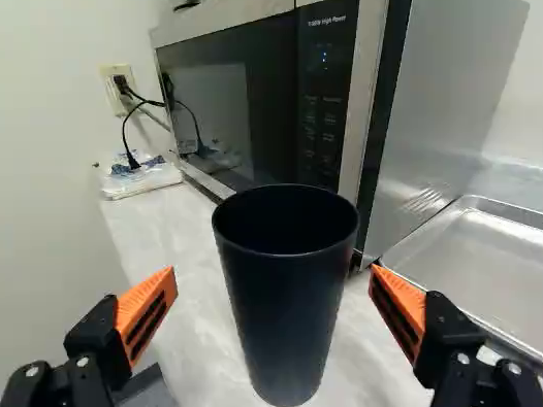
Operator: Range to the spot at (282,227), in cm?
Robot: Roughly 20.3 cm
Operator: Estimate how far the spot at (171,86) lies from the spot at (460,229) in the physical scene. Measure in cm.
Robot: Roughly 58.9 cm
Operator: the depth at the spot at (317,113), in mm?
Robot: Roughly 233 mm
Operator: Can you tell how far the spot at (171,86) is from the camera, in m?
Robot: Roughly 0.488 m
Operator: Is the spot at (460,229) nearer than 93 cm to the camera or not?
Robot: Yes
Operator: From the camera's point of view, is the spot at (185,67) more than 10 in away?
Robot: Yes
